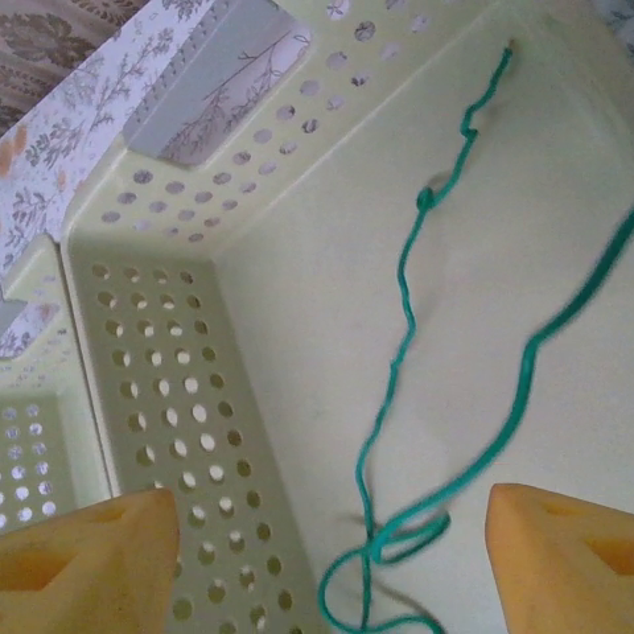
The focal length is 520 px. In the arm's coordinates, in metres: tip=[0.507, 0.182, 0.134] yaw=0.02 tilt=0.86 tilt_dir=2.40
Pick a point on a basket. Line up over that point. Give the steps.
Basket: at (233, 283)
Where the gripper would land: (535, 442)
Error right in the picture ~ -0.154 m
Error up in the picture ~ 0.075 m
Picture right, in the arm's axes = (cos(yaw), sin(yaw)) = (cos(0.02), sin(0.02)) = (1.000, 0.020)
Picture up, in the arm's axes = (-sin(yaw), cos(yaw)) = (-0.020, 1.000)
Move = error right * picture right + error up * picture up = -0.154 * (1.000, 0.020) + 0.075 * (-0.020, 1.000) = (-0.155, 0.072) m
New position = tip + move = (0.507, 0.182) + (-0.155, 0.072) = (0.352, 0.254) m
Distance to move = sqrt((-0.155)**2 + 0.072**2) = 0.171 m
Already lined up (within 0.02 m)? 0.171 >= 0.02, so no
